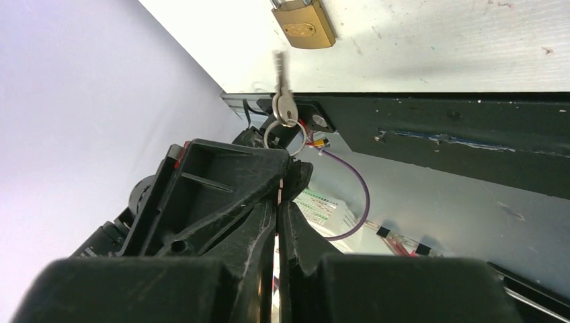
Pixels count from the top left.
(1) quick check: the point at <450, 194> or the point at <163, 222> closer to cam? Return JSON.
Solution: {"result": "point at <163, 222>"}
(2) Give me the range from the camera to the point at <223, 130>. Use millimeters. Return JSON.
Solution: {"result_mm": 804}
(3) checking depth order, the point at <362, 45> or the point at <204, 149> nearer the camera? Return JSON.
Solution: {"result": "point at <204, 149>"}
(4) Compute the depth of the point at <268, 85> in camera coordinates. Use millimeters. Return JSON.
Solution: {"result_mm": 534}
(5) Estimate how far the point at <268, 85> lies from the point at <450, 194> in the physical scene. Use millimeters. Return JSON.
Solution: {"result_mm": 351}
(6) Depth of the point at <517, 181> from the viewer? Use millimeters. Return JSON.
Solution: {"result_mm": 319}
